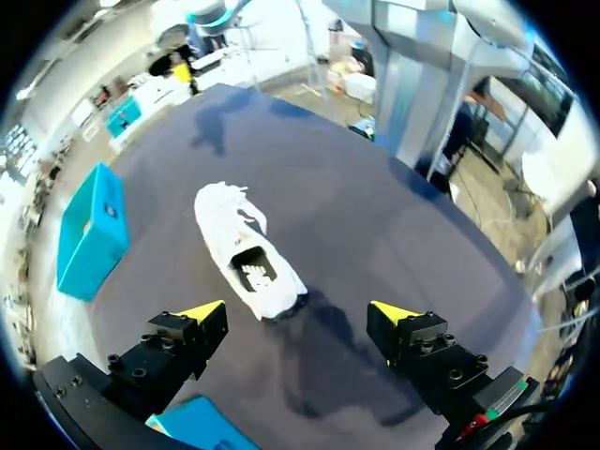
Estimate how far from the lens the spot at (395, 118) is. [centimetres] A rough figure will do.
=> About 59 centimetres.
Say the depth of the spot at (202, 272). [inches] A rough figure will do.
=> The depth is 13 inches.
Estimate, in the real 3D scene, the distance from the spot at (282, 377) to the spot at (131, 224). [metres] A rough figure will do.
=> About 0.54 metres apart.
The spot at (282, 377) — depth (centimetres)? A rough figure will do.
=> Maybe 25 centimetres.
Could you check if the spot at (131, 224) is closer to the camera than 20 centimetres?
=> No.
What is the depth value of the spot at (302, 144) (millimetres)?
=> It's 460 millimetres away.
